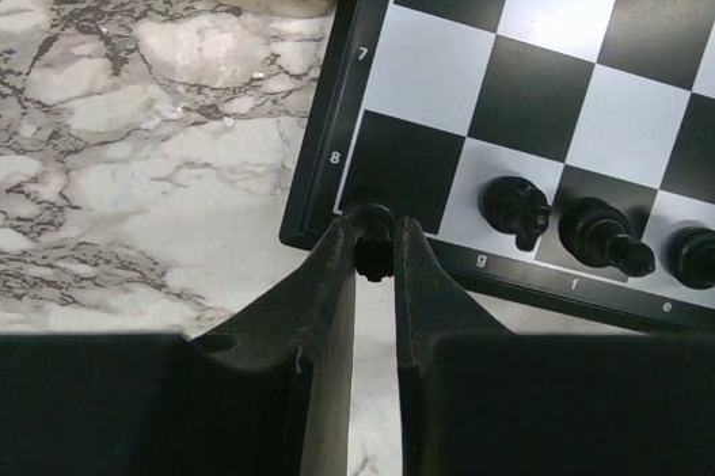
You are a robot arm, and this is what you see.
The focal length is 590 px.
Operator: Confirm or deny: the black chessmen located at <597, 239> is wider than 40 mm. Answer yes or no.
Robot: No
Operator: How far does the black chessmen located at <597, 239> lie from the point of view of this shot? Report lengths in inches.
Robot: Close to 6.9 in.
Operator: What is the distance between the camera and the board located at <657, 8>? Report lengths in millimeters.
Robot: 174 mm from the camera.
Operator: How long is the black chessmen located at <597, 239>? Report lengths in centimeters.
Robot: 2.8 cm.
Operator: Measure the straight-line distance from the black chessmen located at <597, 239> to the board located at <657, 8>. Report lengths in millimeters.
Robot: Close to 71 mm.
